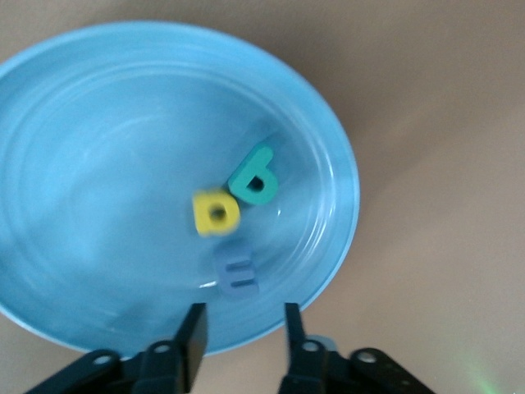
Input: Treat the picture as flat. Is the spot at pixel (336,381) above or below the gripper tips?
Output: below
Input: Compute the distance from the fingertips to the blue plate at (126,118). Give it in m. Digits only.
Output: 0.12
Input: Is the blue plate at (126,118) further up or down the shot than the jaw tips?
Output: up
